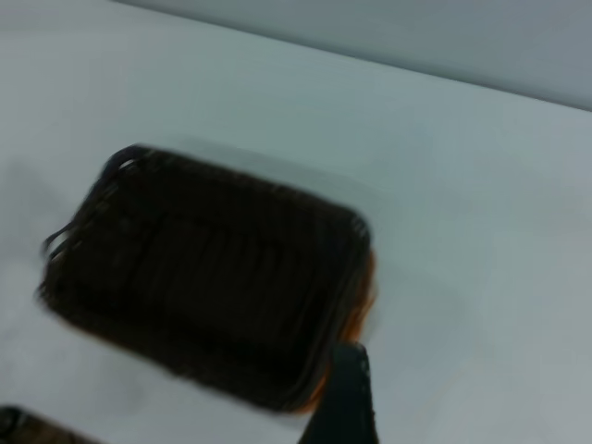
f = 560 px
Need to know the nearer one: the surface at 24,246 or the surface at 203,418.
the surface at 203,418
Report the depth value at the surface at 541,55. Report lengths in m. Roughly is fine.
0.67 m
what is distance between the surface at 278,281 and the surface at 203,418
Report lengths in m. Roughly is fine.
0.17 m
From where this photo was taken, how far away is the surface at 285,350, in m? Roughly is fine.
0.59 m
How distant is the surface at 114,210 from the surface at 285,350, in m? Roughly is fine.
0.24 m
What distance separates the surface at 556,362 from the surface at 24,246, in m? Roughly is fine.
0.64 m
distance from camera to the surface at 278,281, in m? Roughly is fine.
0.63 m
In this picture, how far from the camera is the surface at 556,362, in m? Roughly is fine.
0.58 m
